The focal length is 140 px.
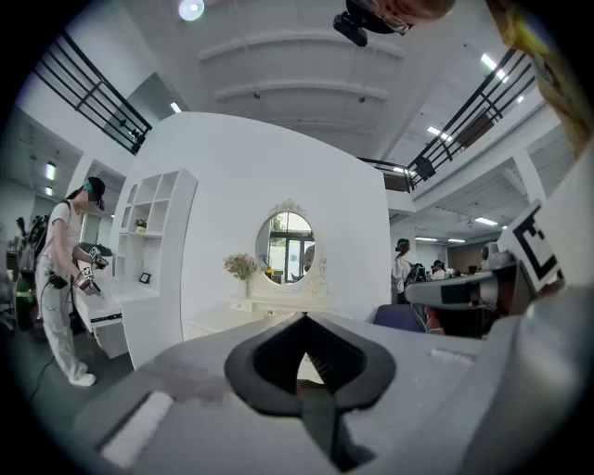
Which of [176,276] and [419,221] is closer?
[176,276]

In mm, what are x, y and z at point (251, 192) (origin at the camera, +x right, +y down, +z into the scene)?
(-410, -398, 1094)

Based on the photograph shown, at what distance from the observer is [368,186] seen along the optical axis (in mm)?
1090

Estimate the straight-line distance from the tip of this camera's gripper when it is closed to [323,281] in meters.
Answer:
0.897

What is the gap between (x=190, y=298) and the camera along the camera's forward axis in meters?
1.002

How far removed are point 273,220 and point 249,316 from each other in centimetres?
70.2

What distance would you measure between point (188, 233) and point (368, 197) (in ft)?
5.325

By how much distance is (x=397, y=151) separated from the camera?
10.345ft

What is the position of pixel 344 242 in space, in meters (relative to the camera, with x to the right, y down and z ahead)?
(0.327, 0.017, 1.008)

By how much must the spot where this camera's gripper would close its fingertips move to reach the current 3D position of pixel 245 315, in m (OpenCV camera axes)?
(-0.355, 0.425, 0.680)

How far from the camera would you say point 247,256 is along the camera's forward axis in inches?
35.36

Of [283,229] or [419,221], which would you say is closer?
[283,229]

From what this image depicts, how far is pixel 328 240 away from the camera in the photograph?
100.6 centimetres

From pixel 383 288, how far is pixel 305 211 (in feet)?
2.818

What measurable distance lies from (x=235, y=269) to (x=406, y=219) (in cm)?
370.3

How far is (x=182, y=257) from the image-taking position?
1061mm

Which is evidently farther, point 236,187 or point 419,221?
point 419,221

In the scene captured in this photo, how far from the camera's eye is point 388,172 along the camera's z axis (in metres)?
2.891

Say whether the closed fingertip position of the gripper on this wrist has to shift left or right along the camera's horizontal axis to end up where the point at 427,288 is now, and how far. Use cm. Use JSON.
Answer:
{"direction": "right", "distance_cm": 14.0}

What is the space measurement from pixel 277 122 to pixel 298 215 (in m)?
3.865

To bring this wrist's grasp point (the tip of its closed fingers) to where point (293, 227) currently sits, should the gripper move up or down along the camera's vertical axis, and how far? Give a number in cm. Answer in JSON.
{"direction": "up", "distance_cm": 14.9}

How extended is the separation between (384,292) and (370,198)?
2.527 ft

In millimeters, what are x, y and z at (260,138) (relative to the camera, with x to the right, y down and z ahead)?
(-404, -1025, 1201)

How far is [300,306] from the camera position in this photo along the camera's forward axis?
0.834 m

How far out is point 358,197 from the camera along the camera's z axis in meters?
1.068
